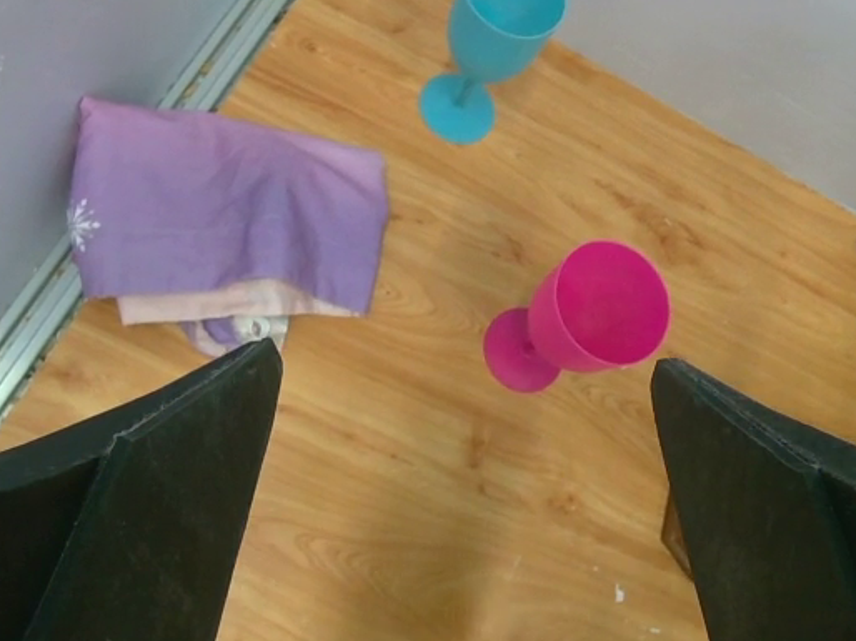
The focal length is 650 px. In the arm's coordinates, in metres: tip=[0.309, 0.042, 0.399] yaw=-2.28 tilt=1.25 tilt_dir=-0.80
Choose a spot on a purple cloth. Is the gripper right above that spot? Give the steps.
Purple cloth: pixel (190, 202)
Where the gripper would land: (328, 478)
Offset right in the image ≈ -0.125 m
Offset up in the image ≈ 0.189 m
Image right, in the arm's axes = (cos(yaw), sin(yaw)) = (cos(-2.28), sin(-2.28)) = (-0.651, -0.759)
Image up, in the arm's axes = (-sin(yaw), cos(yaw)) = (0.759, -0.651)
Move = offset right × image right + offset up × image up = -0.125 × (-0.651, -0.759) + 0.189 × (0.759, -0.651) = (0.225, -0.028) m
New position = tip + move = (0.309, 0.042) + (0.225, -0.028) = (0.534, 0.014) m
Length of the move = √(0.225² + (-0.028)²) = 0.227 m
Lined up (within 0.02 m)? 0.227 ≥ 0.02, so no
